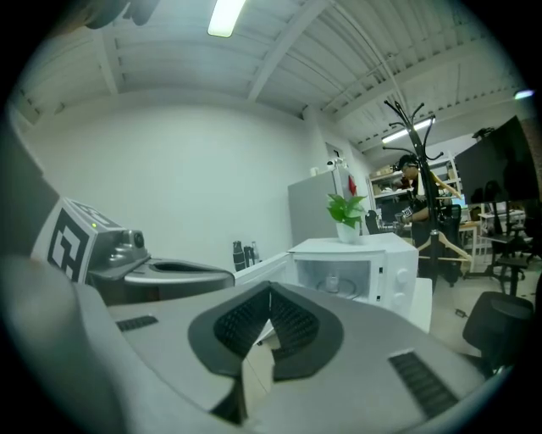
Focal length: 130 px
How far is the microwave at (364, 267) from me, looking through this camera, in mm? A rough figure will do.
The microwave at (364, 267) sits about 482 millimetres away.
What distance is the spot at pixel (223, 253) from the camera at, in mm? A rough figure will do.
It's 978 millimetres away.
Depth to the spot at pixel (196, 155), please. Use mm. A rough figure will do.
The spot at pixel (196, 155) sits about 947 millimetres away.
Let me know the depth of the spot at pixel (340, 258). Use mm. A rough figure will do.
It's about 379 millimetres away.
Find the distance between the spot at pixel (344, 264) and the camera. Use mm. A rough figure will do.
Estimated at 562 millimetres.
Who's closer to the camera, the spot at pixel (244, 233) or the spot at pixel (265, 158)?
Closer: the spot at pixel (244, 233)
